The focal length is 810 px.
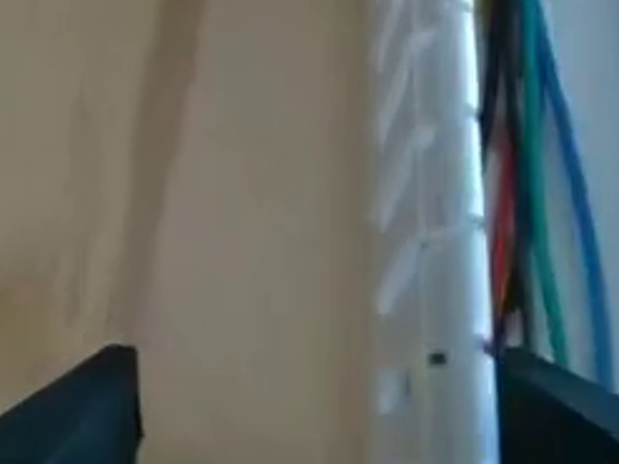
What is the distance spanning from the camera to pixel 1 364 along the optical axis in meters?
0.126

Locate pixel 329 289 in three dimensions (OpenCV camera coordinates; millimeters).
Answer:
(3, 10, 139)

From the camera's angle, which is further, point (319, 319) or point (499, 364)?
point (319, 319)

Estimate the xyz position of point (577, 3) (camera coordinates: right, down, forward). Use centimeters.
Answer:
(5.2, -4.4, 16.3)

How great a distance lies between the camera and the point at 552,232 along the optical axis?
0.145 m

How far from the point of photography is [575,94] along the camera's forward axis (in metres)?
0.156

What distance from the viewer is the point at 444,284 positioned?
106 millimetres

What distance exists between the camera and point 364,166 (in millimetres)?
148

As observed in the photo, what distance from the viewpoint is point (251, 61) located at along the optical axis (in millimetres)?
152

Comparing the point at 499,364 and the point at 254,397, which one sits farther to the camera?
the point at 254,397

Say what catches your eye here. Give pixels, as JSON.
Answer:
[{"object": "cables", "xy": [522, 91]}]

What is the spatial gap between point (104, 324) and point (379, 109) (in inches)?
2.43

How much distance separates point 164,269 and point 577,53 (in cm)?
8.8

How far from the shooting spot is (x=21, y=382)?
0.413 ft

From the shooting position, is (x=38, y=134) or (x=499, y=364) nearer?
(x=499, y=364)

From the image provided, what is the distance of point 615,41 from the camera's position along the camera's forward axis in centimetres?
16.0

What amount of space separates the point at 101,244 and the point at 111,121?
0.077 ft

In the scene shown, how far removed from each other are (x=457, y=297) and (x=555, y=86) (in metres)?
0.064
